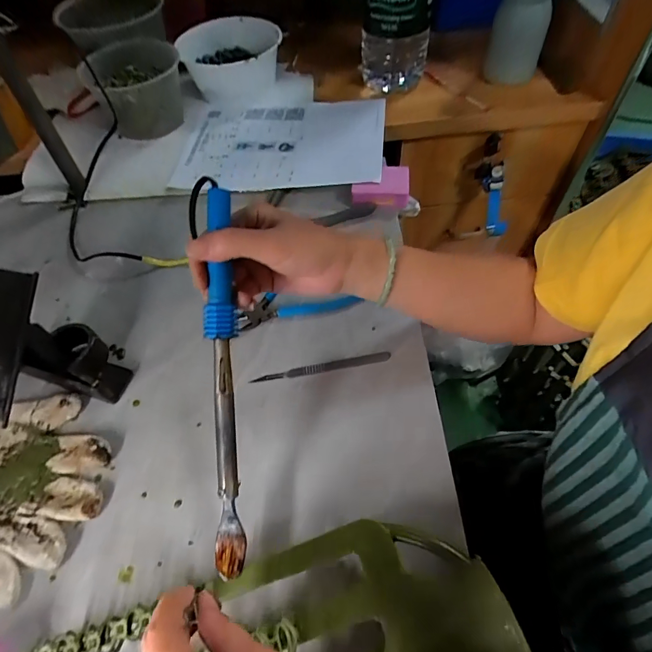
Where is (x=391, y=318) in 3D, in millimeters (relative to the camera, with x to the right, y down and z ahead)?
(69, -7, 432)

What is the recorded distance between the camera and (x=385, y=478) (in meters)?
0.36

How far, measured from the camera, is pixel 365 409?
393 mm

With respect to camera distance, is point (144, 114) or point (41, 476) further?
point (144, 114)

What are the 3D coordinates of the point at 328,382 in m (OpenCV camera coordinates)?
(0.002, 0.056, 0.413)

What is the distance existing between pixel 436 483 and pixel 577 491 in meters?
0.11

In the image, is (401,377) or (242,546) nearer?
(242,546)

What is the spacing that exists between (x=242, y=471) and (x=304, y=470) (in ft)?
0.19

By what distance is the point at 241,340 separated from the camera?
460 mm

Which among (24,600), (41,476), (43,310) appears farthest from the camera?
(43,310)

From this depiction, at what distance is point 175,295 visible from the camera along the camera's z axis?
1.477 feet

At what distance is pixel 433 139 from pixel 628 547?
60.2 cm

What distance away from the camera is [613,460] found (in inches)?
11.33

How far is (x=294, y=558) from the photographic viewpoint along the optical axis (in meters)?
0.30

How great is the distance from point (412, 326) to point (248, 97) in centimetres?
53.3

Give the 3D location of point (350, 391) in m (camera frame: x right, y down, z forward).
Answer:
(0.024, 0.064, 0.407)

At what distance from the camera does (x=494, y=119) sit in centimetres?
65.3

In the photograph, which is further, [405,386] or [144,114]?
[144,114]

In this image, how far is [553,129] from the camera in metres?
0.67

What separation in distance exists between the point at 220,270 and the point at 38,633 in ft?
1.02

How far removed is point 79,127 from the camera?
741 millimetres

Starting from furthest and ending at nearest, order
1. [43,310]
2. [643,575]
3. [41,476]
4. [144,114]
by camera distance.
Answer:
[144,114], [43,310], [41,476], [643,575]

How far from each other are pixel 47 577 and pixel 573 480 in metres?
0.43
